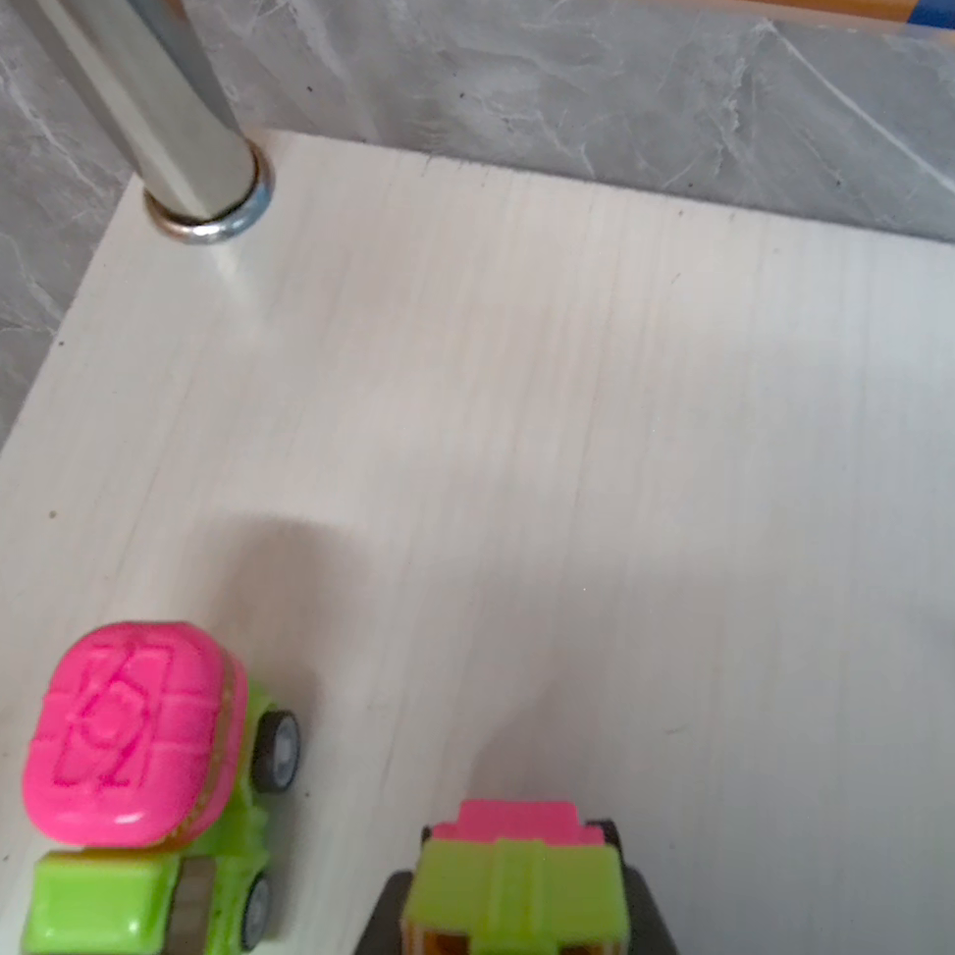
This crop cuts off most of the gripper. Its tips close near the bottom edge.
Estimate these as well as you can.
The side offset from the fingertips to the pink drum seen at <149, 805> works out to 5 centimetres to the left.
